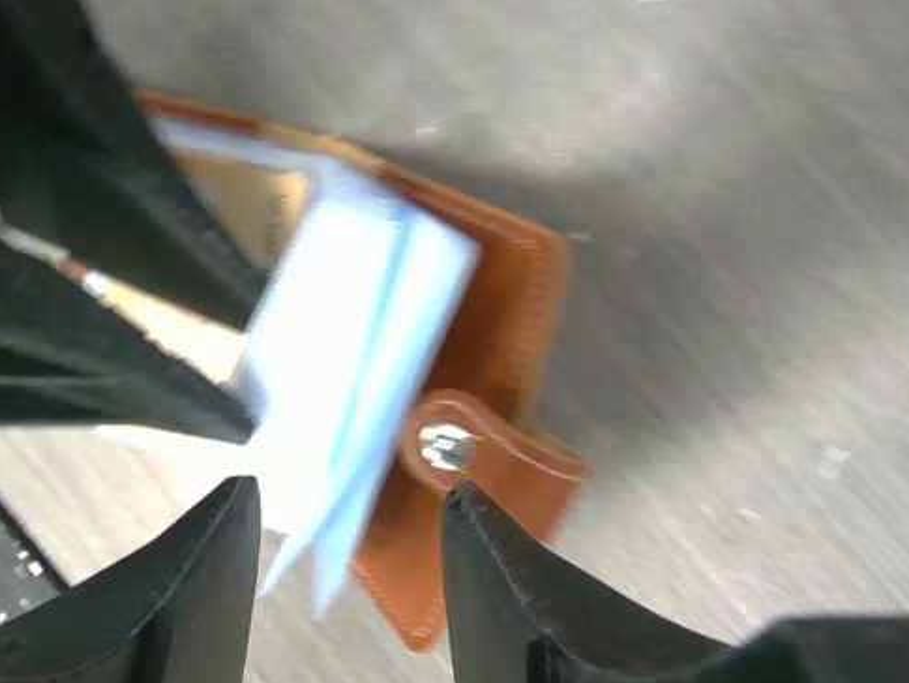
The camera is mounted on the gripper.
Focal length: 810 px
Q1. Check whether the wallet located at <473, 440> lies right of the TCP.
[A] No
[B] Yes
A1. [B]

